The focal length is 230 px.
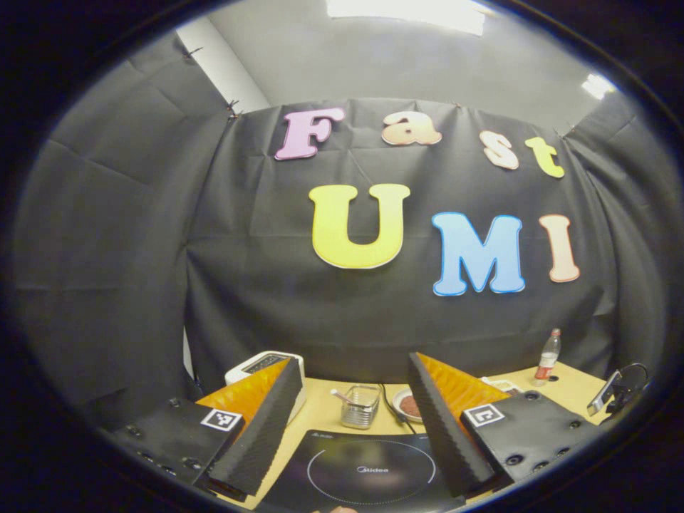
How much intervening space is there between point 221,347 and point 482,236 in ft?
3.52

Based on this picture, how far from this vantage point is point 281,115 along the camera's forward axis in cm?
93.9

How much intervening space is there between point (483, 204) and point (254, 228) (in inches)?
33.74

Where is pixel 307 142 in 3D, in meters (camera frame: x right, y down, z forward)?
(-0.154, -0.569, 0.877)

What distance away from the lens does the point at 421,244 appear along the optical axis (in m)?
0.71

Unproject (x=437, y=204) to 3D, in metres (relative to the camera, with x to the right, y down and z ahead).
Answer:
(0.337, -0.211, 0.735)

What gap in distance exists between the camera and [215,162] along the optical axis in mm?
848

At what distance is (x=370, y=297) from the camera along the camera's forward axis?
2.300 feet

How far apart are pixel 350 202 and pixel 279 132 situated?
57.0 centimetres

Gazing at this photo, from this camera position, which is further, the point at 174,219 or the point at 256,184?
the point at 256,184

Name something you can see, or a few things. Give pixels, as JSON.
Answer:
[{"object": "cooktop", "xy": [360, 473]}]

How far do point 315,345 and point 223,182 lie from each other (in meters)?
0.81

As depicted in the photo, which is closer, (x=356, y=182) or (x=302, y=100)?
(x=356, y=182)

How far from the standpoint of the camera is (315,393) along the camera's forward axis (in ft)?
1.91

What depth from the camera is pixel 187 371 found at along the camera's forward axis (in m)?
0.65

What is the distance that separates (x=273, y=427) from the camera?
7.4cm

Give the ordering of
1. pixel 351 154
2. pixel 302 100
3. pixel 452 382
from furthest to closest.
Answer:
pixel 302 100
pixel 351 154
pixel 452 382

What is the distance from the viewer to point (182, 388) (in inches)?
21.60
